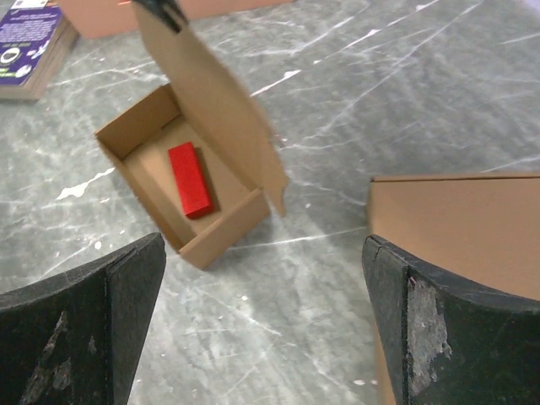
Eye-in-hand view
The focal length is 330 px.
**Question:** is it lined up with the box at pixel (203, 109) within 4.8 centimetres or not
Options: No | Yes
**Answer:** No

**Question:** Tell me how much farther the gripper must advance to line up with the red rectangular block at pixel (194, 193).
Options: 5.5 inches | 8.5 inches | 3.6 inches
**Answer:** 5.5 inches

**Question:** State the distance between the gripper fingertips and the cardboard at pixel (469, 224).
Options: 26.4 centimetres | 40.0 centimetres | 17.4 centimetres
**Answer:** 17.4 centimetres

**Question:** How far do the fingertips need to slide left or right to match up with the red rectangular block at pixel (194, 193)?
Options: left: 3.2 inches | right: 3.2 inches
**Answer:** left: 3.2 inches

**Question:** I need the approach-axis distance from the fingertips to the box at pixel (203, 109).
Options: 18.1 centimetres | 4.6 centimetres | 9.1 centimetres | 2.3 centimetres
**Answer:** 18.1 centimetres

